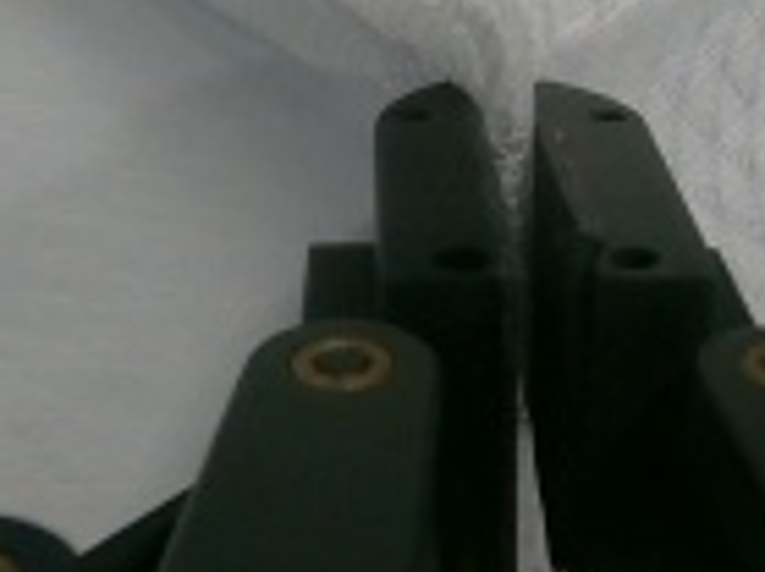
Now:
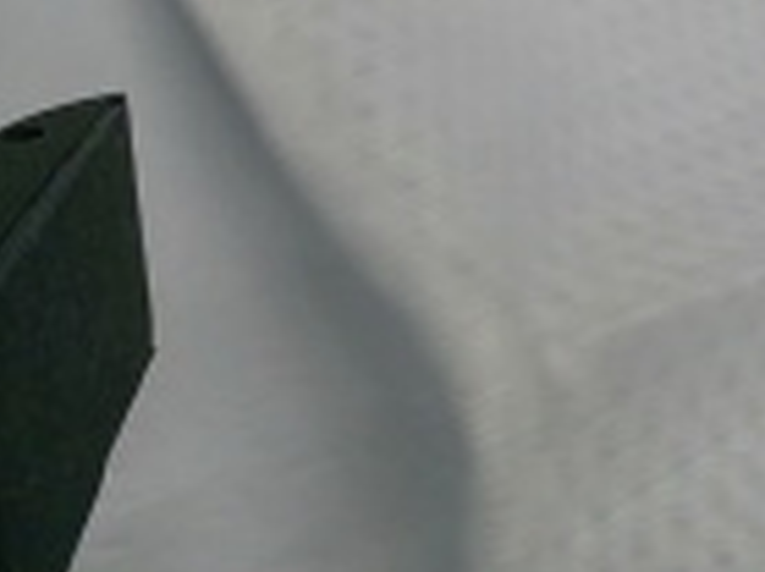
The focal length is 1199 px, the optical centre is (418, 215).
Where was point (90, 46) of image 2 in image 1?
out of view
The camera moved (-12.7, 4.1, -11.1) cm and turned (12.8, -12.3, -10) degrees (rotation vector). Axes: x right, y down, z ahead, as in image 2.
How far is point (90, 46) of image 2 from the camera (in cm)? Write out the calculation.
Same point in image 1: out of view, so can't triangulate
Depth ≈ 17.7 cm
